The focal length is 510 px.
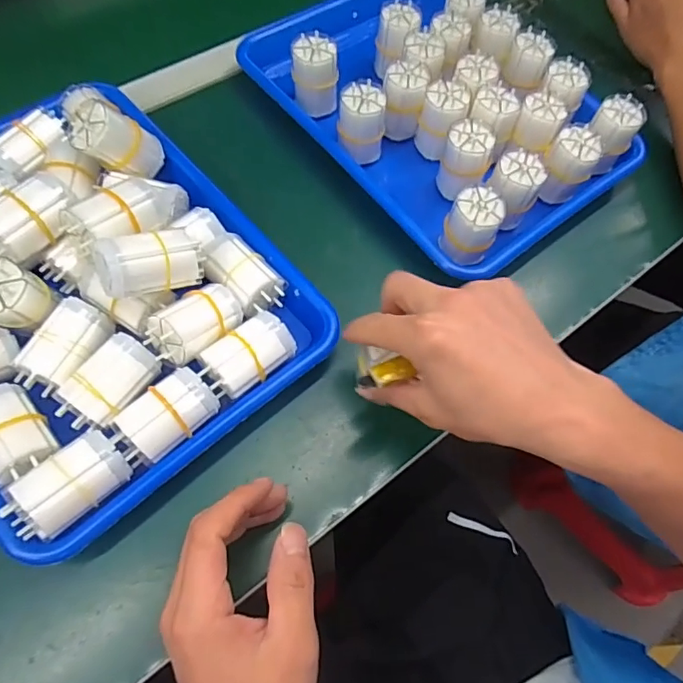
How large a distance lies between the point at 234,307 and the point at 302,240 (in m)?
0.10

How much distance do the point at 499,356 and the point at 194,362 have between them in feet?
0.65

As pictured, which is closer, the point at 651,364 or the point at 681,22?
the point at 681,22

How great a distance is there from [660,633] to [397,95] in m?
1.07

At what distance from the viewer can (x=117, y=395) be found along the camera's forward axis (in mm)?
328

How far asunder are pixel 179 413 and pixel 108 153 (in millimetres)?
214

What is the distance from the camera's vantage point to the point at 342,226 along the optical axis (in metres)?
0.43

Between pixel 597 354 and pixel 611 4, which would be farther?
pixel 597 354

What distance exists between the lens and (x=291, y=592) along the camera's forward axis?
255mm

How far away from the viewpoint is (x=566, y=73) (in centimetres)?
44.2

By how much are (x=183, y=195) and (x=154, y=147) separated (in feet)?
0.16

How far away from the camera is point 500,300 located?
0.28 metres

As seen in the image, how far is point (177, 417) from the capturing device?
0.32 meters

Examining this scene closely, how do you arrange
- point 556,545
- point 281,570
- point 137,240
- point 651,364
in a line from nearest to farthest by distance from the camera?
point 281,570, point 137,240, point 651,364, point 556,545

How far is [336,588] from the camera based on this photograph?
0.48 meters

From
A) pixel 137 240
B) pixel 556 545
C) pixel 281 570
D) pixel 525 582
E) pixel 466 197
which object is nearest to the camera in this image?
pixel 281 570

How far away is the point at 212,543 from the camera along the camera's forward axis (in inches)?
10.06

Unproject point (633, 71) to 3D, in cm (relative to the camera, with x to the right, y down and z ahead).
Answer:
(31.4, -29.0, 53.9)

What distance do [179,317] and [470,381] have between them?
0.19 m

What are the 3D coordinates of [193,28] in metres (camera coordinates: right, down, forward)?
(-0.243, -0.517, 0.860)

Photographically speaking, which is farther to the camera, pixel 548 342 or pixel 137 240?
pixel 137 240

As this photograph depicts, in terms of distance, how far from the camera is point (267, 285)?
36.3cm

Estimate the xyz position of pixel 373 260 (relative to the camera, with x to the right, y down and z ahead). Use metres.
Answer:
(0.028, -0.069, 0.431)
